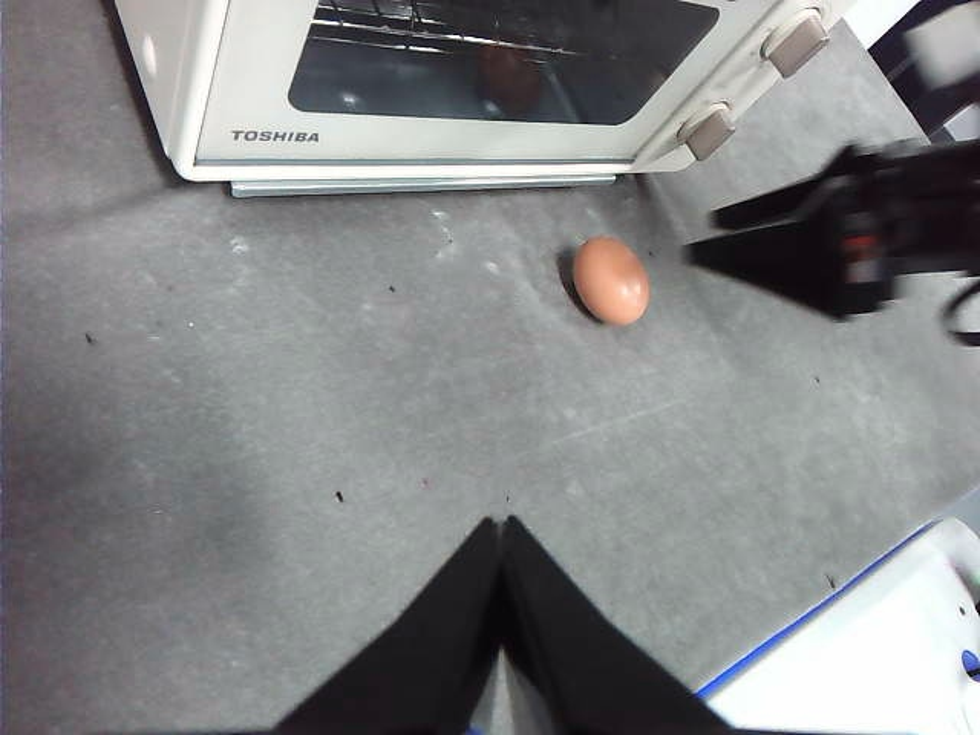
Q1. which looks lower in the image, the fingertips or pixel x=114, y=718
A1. pixel x=114, y=718

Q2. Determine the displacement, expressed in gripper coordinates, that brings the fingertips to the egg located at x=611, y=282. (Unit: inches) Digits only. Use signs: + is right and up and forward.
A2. (2.7, -1.2, 12.8)

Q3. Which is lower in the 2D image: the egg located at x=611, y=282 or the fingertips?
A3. the fingertips

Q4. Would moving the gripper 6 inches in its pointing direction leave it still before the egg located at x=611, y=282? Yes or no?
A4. yes

